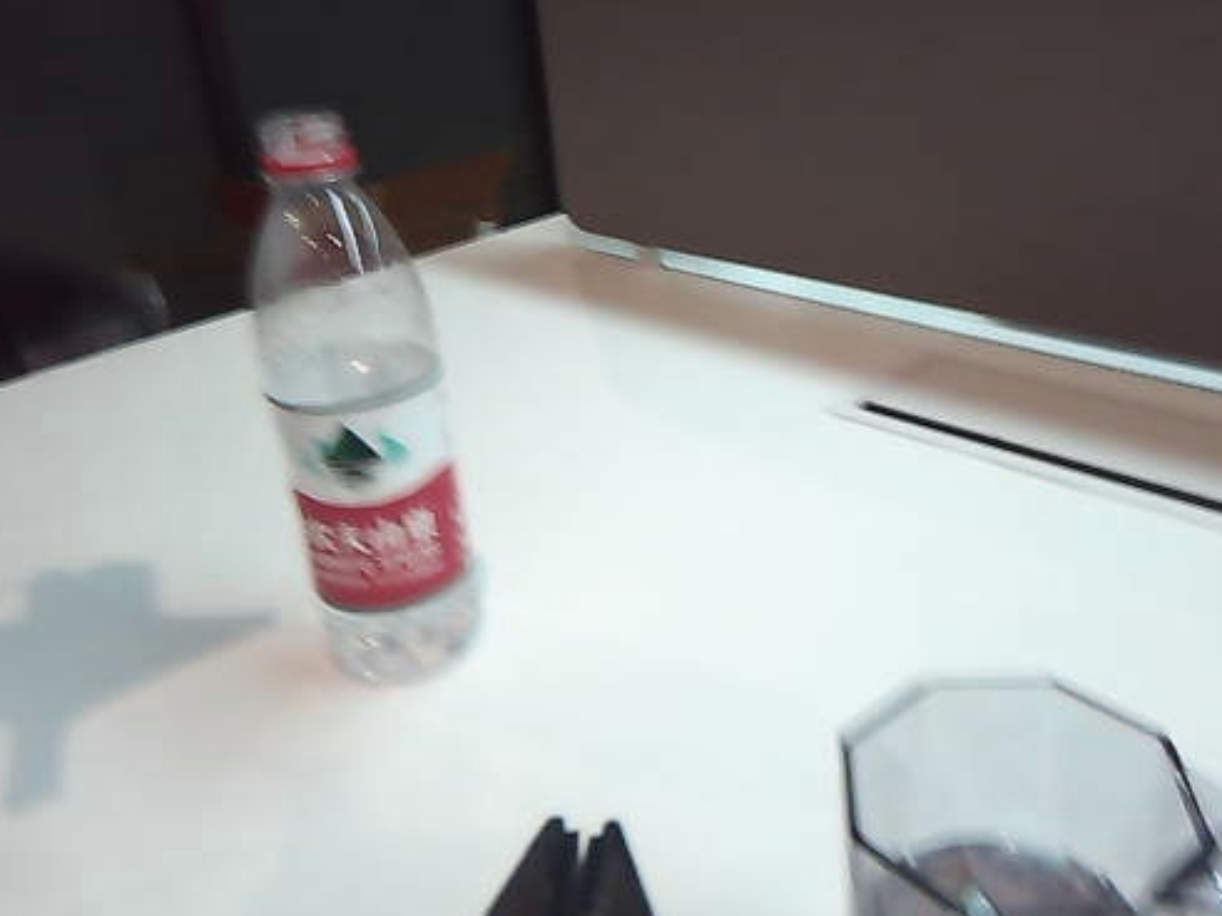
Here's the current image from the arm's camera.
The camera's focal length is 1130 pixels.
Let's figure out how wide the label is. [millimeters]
58 mm
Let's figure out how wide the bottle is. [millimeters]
60 mm
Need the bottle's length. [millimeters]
225 mm
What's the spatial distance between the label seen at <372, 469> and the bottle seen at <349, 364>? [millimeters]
42 mm
